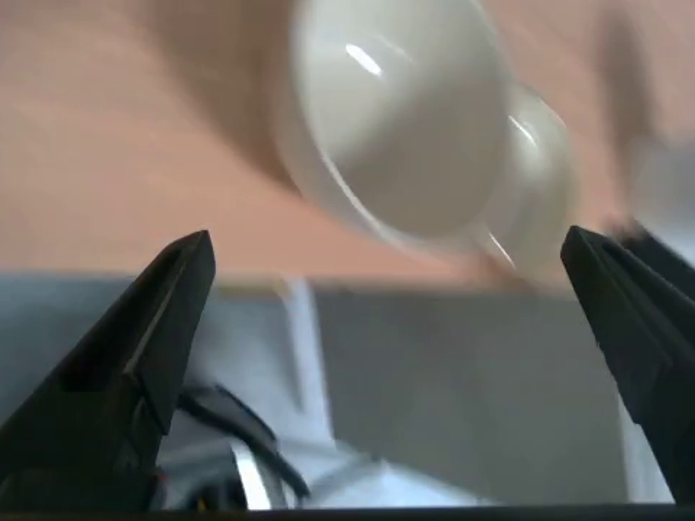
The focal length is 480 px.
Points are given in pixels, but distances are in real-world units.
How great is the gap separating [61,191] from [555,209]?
37.0cm

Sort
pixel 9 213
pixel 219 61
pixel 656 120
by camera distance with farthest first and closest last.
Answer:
pixel 656 120, pixel 219 61, pixel 9 213

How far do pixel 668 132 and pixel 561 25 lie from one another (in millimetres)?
315

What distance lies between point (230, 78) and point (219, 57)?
1.0cm

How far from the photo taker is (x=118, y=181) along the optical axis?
185 mm

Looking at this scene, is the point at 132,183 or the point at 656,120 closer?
the point at 132,183

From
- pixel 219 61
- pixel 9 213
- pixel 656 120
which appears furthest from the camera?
pixel 656 120

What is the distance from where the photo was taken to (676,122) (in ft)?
2.234

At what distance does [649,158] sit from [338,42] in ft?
1.391

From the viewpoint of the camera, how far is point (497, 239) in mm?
347

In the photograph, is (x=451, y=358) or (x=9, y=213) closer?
(x=9, y=213)

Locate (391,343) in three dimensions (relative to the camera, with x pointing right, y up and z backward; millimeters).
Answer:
(80, -151, -854)

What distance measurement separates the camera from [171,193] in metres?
0.198

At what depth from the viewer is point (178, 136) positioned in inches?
7.96

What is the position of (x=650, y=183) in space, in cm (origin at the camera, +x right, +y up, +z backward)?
(32.9, 8.4, -50.2)

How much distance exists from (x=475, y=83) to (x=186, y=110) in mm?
155

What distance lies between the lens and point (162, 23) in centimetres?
20.2

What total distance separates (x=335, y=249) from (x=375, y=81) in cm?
10.5

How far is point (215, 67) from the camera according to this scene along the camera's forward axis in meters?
0.216

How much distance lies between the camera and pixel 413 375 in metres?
0.822

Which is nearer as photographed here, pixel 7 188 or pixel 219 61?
pixel 7 188

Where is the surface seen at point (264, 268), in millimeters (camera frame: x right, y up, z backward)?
(-39, -4, -223)

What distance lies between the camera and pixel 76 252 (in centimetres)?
17.4
